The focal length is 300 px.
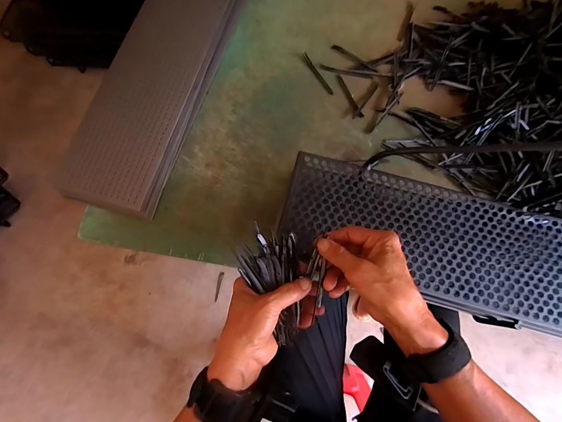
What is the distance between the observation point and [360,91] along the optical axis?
1.728 ft

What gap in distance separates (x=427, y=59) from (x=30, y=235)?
1.245 meters

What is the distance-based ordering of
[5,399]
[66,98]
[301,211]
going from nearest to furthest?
[301,211]
[5,399]
[66,98]

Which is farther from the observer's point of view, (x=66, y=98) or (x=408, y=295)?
(x=66, y=98)

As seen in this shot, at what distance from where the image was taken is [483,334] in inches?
38.29

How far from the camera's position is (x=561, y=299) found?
1.475 feet

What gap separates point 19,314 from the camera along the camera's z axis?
0.962m

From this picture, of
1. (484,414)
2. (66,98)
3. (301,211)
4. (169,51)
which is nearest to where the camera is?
(484,414)

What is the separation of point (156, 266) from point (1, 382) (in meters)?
0.539

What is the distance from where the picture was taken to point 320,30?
0.573 meters

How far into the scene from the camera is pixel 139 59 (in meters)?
0.515

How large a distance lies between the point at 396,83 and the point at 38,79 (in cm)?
134.3

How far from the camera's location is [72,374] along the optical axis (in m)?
0.909

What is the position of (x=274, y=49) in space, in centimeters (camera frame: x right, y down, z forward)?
(-1.2, -29.7, 55.5)

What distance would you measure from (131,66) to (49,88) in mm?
964

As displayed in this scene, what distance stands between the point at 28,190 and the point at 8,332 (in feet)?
1.695

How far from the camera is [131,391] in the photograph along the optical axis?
2.949 feet

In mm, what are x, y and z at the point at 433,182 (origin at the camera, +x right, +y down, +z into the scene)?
(249, -46, 491)

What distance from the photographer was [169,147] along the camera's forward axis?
1.523 feet

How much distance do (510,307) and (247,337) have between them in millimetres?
406

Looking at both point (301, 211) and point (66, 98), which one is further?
point (66, 98)

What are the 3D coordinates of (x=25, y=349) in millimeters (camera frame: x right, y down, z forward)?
(-797, 432, 940)

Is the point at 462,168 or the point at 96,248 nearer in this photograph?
the point at 462,168
